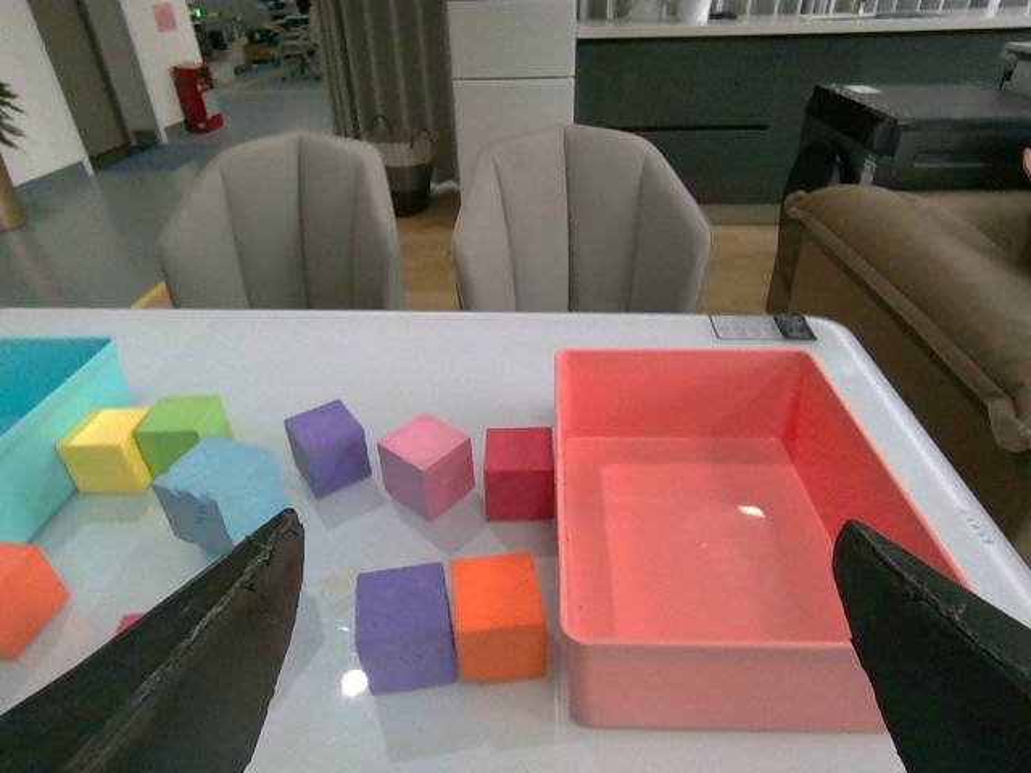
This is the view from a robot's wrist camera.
### If you measured straight from the pink bin at column 727, row 678 to the orange cube at column 501, row 615 with a ruler, what would you get?
Taking depth into account, the pink bin and the orange cube at column 501, row 615 are 14.1 centimeters apart.

### 8.5 centimeters of clearance, enough for the purple cube at column 405, row 625? True or false?
True.

